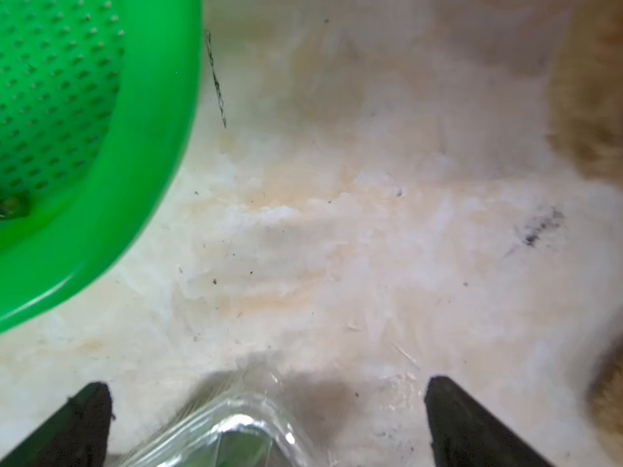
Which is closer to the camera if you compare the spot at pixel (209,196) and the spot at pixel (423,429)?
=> Closer: the spot at pixel (209,196)
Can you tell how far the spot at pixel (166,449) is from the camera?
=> The depth is 18.9 cm.
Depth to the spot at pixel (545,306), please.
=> 18.5 cm.
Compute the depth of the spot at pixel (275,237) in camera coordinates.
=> It's 17.4 cm away.
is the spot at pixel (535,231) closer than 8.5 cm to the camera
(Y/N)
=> N.
